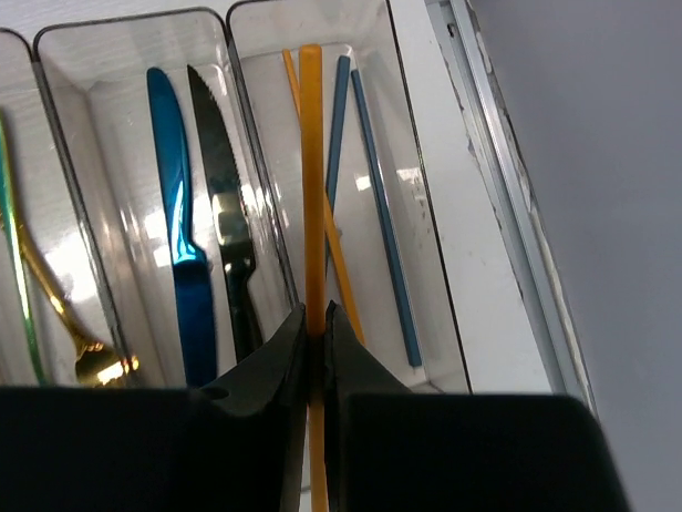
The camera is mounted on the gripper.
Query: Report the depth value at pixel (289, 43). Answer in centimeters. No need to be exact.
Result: Estimated at 26 centimeters.
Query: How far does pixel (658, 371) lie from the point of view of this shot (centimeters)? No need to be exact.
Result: 29 centimeters.
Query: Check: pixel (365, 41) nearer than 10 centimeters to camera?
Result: No
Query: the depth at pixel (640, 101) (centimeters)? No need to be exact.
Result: About 24 centimeters.
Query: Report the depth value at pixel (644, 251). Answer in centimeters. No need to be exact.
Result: 27 centimeters, roughly.
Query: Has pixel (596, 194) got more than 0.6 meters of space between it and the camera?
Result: No
